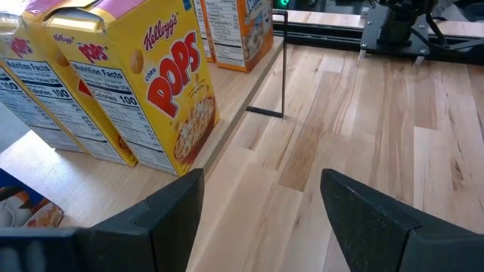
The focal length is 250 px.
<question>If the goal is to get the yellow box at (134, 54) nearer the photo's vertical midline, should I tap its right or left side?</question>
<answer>left</answer>
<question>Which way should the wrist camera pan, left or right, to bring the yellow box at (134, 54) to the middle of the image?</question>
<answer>left</answer>
